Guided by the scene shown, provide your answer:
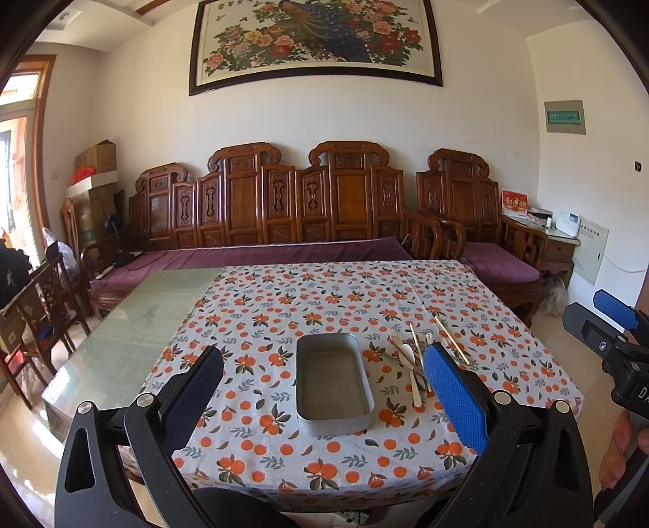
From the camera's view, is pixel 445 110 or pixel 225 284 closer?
pixel 225 284

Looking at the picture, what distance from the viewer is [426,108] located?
53.13 inches

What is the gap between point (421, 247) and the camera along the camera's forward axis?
1233 mm

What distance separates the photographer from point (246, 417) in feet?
1.242

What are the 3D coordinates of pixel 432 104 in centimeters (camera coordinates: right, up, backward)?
(76.2, 121.4, -133.1)

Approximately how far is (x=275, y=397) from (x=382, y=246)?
1.177 m

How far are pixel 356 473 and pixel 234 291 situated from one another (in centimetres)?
66.0

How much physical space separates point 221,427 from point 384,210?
1.503 m

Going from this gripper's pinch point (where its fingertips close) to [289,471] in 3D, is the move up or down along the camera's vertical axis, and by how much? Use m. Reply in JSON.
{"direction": "down", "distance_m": 0.257}

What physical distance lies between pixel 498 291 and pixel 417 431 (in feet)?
3.507

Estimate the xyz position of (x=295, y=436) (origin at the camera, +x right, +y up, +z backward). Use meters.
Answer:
(-0.047, -0.263, -0.348)

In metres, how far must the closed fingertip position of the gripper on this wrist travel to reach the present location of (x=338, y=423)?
0.273

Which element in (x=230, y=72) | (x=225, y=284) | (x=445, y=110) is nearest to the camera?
(x=225, y=284)

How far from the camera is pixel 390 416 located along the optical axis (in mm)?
377

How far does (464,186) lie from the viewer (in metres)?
1.499

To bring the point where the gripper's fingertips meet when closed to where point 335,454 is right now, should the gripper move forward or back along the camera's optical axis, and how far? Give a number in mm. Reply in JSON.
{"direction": "forward", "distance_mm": 187}

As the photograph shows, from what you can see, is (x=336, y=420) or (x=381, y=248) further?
(x=381, y=248)

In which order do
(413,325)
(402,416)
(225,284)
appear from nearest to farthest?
(402,416) → (413,325) → (225,284)

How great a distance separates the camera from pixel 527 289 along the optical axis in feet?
3.523

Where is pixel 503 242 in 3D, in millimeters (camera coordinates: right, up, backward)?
(1320, 252, -1485)

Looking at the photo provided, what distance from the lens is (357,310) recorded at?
26.93 inches

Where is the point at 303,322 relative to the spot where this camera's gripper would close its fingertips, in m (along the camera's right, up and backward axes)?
(-0.055, -0.085, -0.512)

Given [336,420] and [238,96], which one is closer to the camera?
[336,420]

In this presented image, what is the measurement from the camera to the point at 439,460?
0.282 m

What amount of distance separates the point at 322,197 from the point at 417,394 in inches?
53.65

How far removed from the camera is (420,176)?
150.6cm

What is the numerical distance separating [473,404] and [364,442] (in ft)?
1.143
